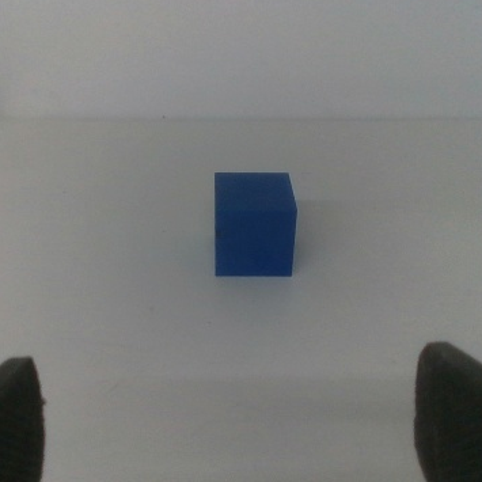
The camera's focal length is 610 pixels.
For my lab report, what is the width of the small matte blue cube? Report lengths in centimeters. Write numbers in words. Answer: Five centimetres
